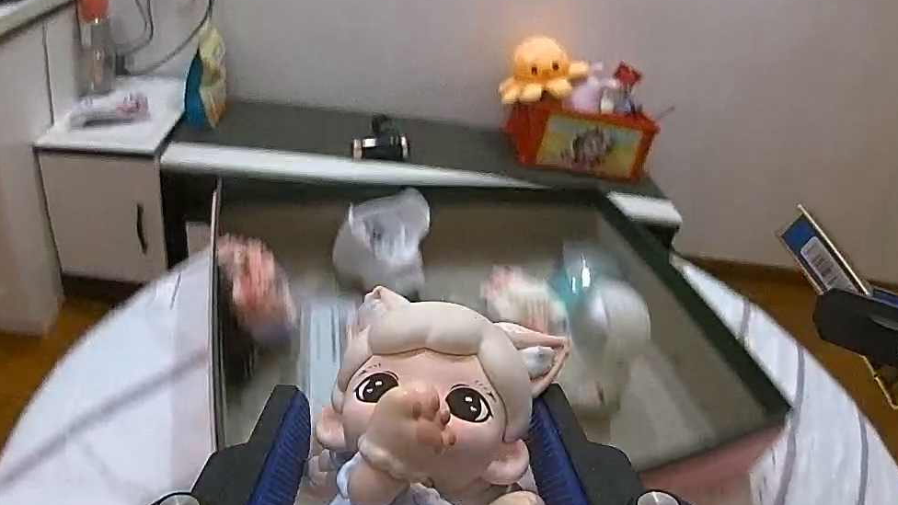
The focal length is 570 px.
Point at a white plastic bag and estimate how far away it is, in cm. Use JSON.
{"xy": [385, 242], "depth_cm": 34.0}
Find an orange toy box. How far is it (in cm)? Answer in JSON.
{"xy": [582, 141], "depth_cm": 126.7}
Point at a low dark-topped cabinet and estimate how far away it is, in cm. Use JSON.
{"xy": [288, 136], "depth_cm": 122.8}
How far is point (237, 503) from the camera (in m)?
0.077
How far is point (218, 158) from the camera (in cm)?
109.8
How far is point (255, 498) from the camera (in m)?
0.081
